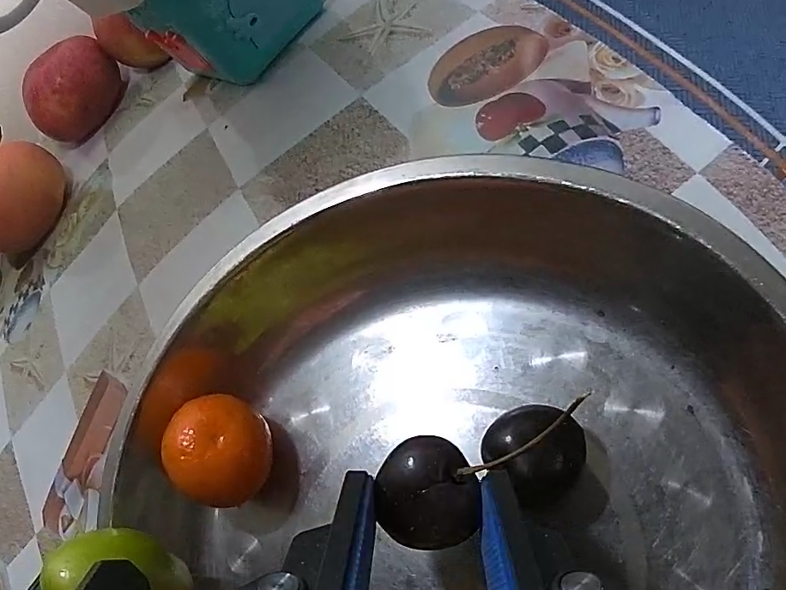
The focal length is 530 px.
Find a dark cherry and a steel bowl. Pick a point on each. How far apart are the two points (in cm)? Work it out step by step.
Dark cherry: pixel (425, 507), depth ~ 11.4 cm
Steel bowl: pixel (415, 298), depth ~ 16.6 cm
Gap in the image plane ~ 5.1 cm
Depth gap = 16.6 - 11.4 = 5.2 cm
Total distance = sqrt(gap in the image plane**2 + depth gap**2) = sqrt(5.1**2 + 5.2**2) = 7.3 cm
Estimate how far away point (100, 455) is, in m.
0.202
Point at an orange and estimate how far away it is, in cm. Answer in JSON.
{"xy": [215, 445], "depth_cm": 14.8}
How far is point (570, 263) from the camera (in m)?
0.142
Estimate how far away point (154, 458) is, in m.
0.163
